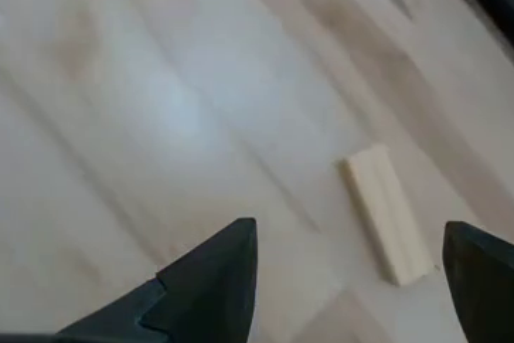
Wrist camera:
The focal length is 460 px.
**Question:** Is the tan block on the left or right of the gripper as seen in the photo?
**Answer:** Right.

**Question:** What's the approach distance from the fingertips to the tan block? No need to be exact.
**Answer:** 127 mm.

